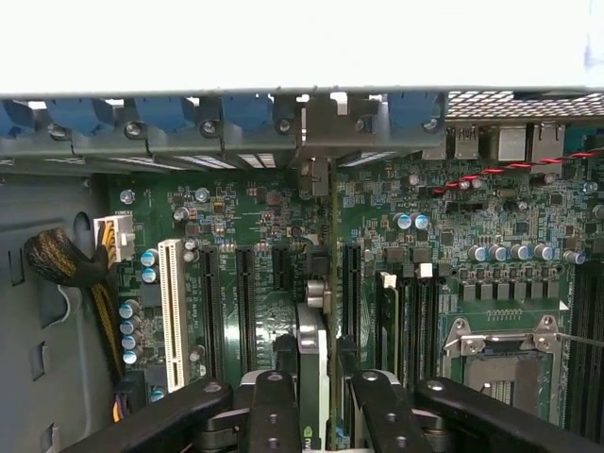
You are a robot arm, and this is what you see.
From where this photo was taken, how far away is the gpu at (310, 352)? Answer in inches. 5.5 in
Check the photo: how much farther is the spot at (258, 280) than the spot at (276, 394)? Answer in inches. 4.7 in
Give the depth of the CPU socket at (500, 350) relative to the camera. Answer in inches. 8.9 in
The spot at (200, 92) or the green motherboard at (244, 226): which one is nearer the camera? the spot at (200, 92)
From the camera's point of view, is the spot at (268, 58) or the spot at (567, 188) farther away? the spot at (567, 188)
